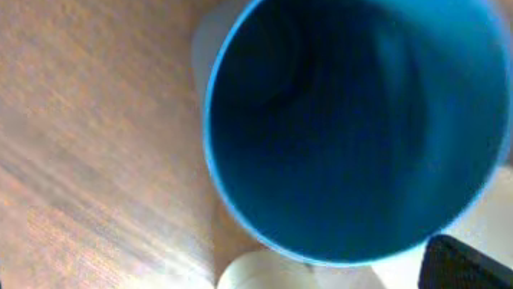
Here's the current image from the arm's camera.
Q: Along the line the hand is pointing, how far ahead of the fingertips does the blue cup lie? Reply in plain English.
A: Close to 5.3 inches.
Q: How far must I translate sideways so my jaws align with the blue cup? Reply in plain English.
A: About 2.7 inches right, I think.
